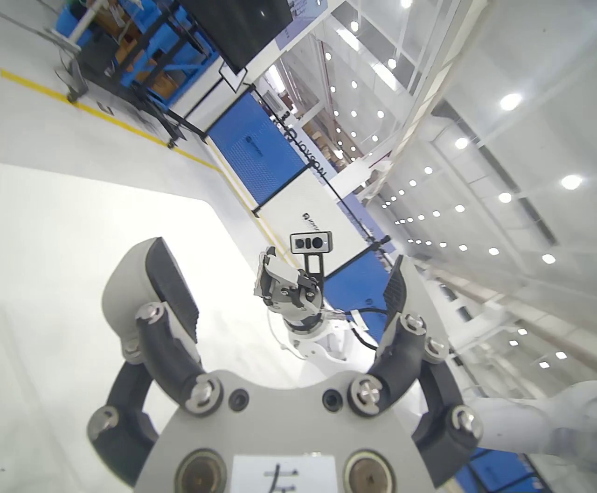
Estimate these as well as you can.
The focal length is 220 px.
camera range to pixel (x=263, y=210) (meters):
3.5
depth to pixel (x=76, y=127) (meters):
1.4
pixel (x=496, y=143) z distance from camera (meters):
3.5
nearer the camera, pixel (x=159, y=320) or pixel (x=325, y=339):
pixel (x=159, y=320)
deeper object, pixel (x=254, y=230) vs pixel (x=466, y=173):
pixel (x=466, y=173)
